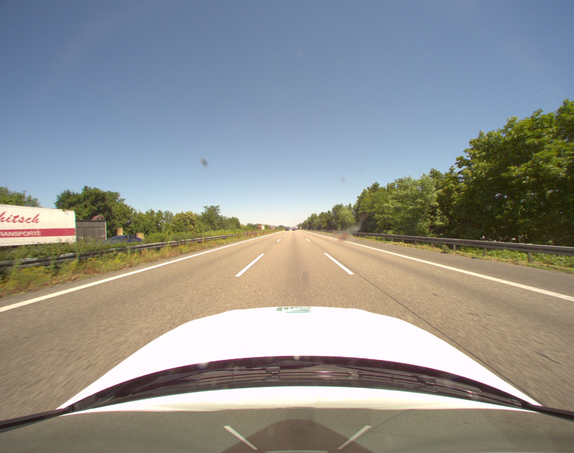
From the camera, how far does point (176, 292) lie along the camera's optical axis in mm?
5285

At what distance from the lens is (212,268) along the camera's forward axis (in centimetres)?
853

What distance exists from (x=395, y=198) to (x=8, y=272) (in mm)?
25817

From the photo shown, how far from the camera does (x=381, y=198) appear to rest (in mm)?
31540

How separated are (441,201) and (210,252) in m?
21.9

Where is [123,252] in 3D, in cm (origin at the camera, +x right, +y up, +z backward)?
(-804, -127, -1029)

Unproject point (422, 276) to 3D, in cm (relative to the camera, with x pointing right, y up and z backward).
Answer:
(402, -155, -656)

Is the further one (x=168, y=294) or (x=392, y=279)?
(x=392, y=279)

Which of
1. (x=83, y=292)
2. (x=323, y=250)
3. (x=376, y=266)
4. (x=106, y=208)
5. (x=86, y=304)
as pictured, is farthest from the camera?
(x=106, y=208)

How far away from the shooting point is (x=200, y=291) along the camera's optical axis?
209 inches

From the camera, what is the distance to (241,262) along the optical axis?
33.3 ft

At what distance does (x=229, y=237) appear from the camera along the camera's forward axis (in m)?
28.1

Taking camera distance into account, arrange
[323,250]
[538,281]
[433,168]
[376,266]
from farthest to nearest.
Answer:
[433,168], [323,250], [376,266], [538,281]

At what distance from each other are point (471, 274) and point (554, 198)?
11.0 metres

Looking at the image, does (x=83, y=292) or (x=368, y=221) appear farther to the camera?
(x=368, y=221)

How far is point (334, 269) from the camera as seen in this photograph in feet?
25.4

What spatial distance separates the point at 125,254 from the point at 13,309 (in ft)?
21.1

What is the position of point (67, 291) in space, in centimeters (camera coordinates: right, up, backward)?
(-575, -168, -554)

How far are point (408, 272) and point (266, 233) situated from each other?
4942cm

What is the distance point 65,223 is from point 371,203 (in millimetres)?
36323

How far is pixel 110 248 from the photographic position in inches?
377

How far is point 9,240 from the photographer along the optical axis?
15.0 m

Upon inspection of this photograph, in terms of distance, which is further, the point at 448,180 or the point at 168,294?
the point at 448,180
